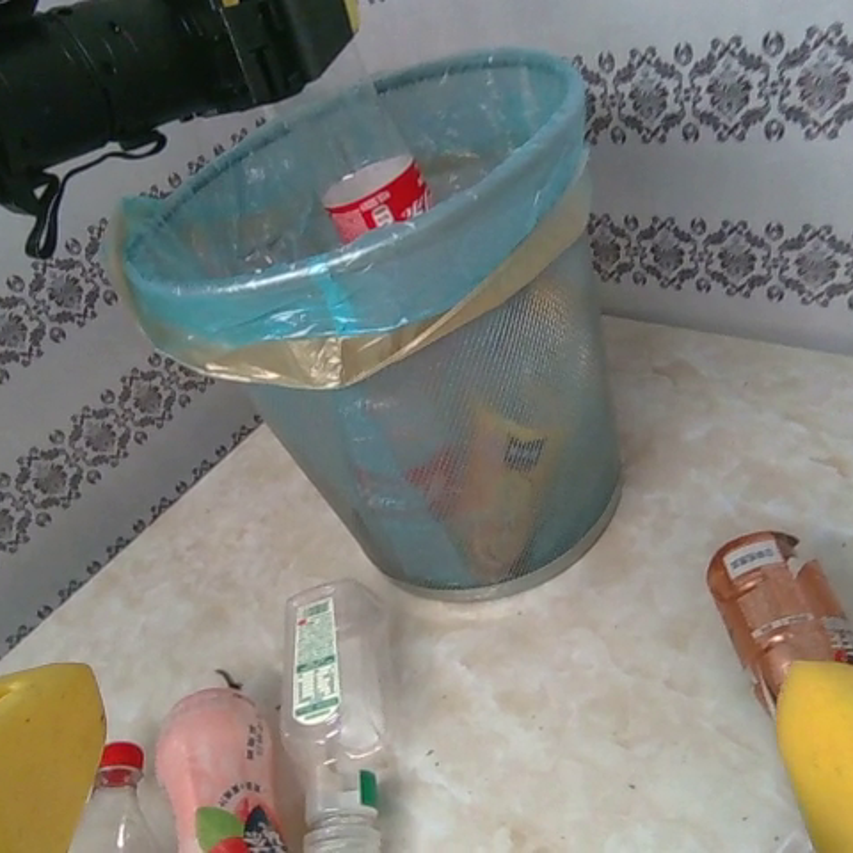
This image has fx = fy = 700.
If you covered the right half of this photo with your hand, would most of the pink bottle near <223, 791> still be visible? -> Yes
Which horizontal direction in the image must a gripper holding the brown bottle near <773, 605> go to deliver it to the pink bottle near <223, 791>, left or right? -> Left
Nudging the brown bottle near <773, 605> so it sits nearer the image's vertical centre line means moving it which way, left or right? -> Left
